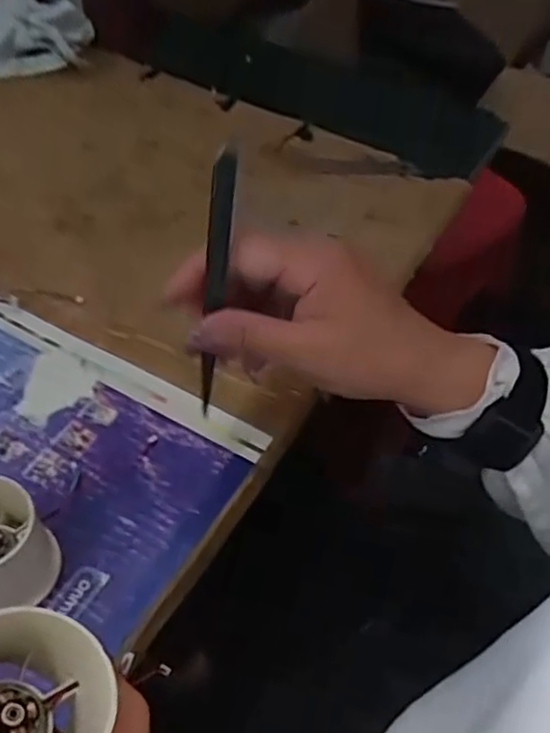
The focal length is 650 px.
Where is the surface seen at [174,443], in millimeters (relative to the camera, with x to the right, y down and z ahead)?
(-59, 45, 377)

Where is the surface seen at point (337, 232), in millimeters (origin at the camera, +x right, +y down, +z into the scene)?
(46, -98, 515)

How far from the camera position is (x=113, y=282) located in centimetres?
45.9

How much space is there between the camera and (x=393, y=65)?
1.183 m

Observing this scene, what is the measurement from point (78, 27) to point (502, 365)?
53.1 centimetres

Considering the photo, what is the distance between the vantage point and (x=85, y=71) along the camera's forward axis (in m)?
0.634

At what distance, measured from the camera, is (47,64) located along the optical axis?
2.090 ft

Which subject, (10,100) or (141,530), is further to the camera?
(10,100)

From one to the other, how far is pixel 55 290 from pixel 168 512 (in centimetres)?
19.0

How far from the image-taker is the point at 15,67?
0.624 m

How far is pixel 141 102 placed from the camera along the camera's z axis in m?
0.604

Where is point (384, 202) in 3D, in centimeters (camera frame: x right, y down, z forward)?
(8.5, -12.6, 54.3)

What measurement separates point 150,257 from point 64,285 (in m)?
0.064

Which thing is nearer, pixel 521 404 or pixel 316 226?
pixel 521 404

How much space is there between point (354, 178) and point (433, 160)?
166 millimetres

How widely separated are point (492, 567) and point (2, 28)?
1.967 ft

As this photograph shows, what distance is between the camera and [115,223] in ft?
1.647

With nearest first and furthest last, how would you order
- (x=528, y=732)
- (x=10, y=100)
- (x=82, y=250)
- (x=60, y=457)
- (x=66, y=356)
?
(x=528, y=732)
(x=60, y=457)
(x=66, y=356)
(x=82, y=250)
(x=10, y=100)

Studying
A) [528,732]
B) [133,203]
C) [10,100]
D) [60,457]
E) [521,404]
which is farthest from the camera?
[10,100]

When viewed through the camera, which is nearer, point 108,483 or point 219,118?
point 108,483

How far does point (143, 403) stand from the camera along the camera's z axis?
0.395 meters

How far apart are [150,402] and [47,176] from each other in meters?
0.230

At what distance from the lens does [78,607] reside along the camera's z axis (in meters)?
0.309
